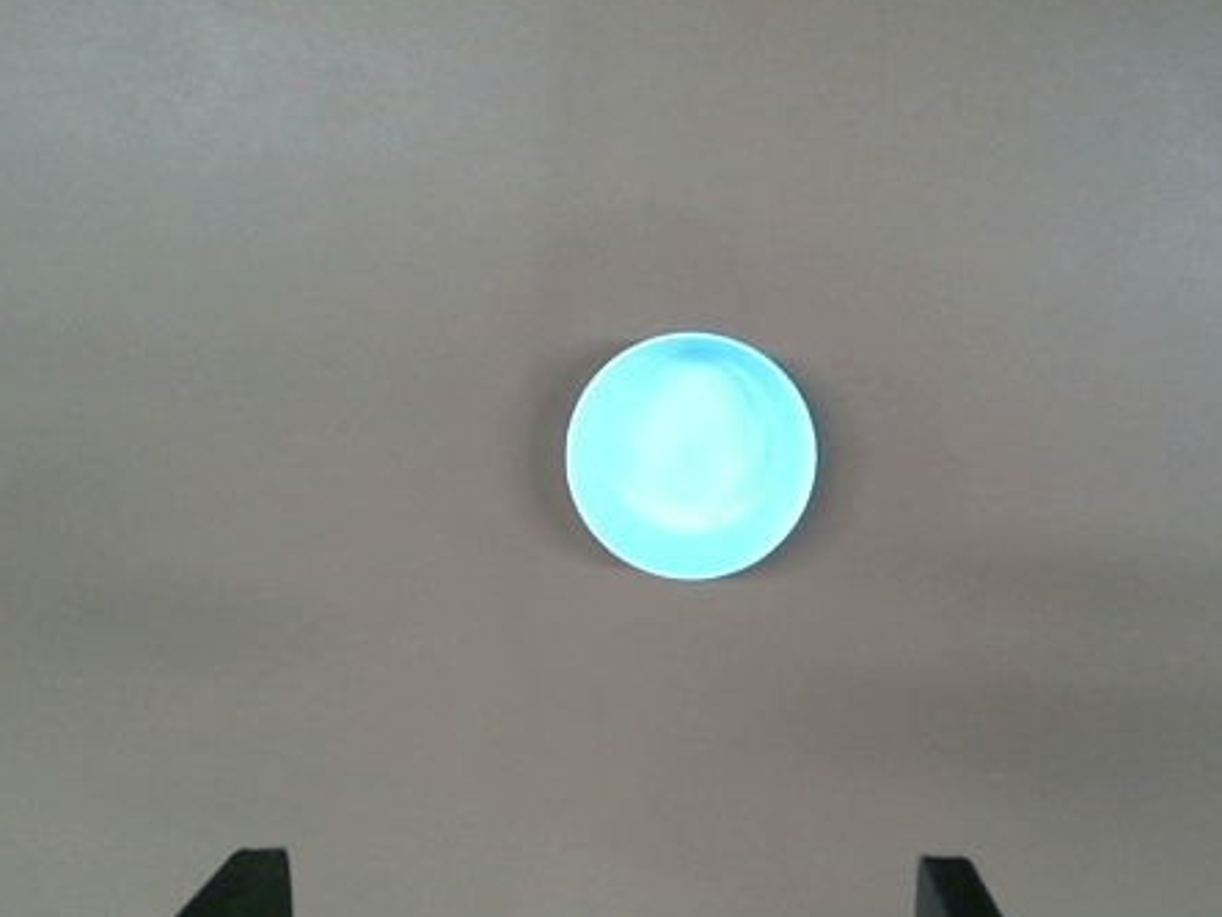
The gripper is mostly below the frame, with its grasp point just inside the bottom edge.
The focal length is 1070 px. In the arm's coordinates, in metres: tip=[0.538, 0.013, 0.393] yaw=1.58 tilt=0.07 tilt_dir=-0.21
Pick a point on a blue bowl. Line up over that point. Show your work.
Blue bowl: at (692, 441)
Spot straight below the gripper: (666, 472)
Offset right in the image ≈ 0.014 m
Offset up in the image ≈ 0.015 m
Image right, in the arm's axes = (cos(yaw), sin(yaw)) = (cos(1.58), sin(1.58)) = (-0.009, 1.000)
Image up, in the arm's axes = (-sin(yaw), cos(yaw)) = (-1.000, -0.009)
Move = offset right · image right + offset up · image up = 0.014 · (-0.009, 1.000) + 0.015 · (-1.000, -0.009) = (-0.015, 0.014) m
New position = tip + move = (0.538, 0.013) + (-0.015, 0.014) = (0.523, 0.027) m
Distance to move = √((-0.015)² + 0.014²) = 0.021 m
Lined up to begin with (within 0.02 m)? 0.021 ≥ 0.02, so no
